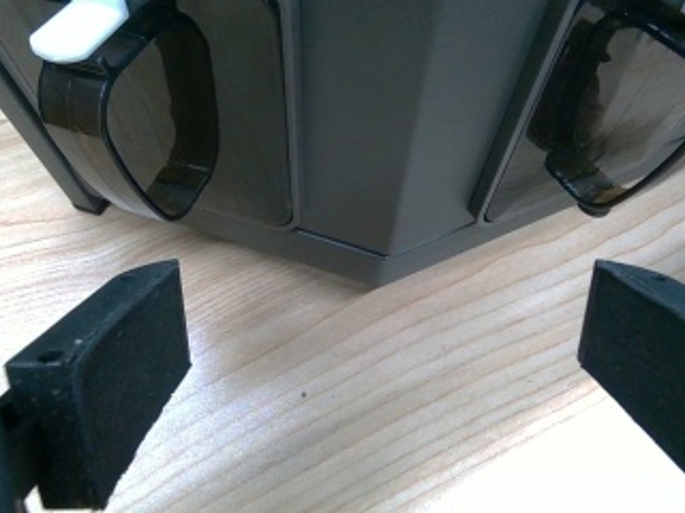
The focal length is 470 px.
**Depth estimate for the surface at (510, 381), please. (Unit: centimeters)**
22.4 centimeters or so.

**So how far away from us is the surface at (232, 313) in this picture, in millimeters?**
The depth is 208 millimeters.

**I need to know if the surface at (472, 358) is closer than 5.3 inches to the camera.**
No.

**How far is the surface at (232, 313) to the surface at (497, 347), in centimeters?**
Around 12.8 centimeters, point to point.

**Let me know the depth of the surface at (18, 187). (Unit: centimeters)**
21.5 centimeters.

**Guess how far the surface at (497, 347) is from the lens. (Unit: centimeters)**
About 22.7 centimeters from the camera.

